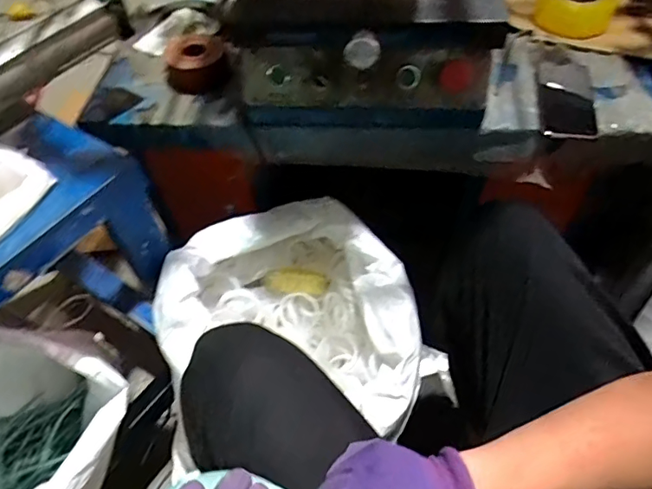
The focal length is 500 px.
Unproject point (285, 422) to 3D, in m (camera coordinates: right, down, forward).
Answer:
(-0.039, 0.171, 0.474)

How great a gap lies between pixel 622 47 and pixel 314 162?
515mm

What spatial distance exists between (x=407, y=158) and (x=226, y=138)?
28.2 centimetres

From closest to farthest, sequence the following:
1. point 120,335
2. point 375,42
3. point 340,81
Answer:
point 375,42
point 340,81
point 120,335

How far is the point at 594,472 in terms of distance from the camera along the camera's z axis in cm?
34.3

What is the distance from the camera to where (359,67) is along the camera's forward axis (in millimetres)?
643

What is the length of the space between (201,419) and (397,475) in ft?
0.711

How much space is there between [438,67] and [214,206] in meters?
0.486

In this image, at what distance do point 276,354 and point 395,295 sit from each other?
0.235 m

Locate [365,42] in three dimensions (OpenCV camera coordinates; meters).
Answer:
(0.048, -0.245, 0.604)

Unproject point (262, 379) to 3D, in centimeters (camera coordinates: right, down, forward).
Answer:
(-6.2, 13.3, 49.0)

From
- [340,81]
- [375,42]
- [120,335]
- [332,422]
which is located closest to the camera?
[332,422]

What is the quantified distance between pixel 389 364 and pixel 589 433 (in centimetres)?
32.1

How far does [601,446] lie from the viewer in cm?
35.2

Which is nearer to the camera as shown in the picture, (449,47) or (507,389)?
(507,389)

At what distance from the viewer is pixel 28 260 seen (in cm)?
53.0

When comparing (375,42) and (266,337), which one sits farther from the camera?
(375,42)

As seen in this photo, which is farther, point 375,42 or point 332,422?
point 375,42

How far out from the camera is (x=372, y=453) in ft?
1.097

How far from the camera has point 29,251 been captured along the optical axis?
529 millimetres

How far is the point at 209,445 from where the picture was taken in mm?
459

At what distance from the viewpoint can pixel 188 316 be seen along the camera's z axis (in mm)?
651

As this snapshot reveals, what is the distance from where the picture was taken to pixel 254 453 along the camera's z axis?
0.455 meters
